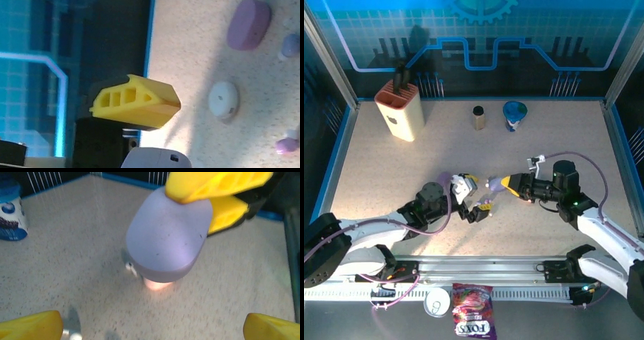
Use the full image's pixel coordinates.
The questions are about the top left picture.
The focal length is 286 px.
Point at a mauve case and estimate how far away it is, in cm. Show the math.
Location: (249, 24)
Opposite edges: (238, 49), (259, 1)
Size in pixels = √((259 - 238)² + (49 - 1)²) = 52 px
Physical size ≈ 5.5 cm
Depth = focal length × physical size / size in pixels = 286 × 5.5 / 52 = 30.2 cm
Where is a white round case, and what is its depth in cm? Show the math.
Location: (224, 100)
Opposite edges: (220, 119), (226, 81)
Size in pixels = √((226 - 220)² + (119 - 81)²) = 38 px
Physical size ≈ 4.8 cm
Depth = focal length × physical size / size in pixels = 286 × 4.8 / 38 = 36.1 cm
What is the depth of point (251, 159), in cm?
33.0
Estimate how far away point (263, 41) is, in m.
0.32
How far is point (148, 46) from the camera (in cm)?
77.2
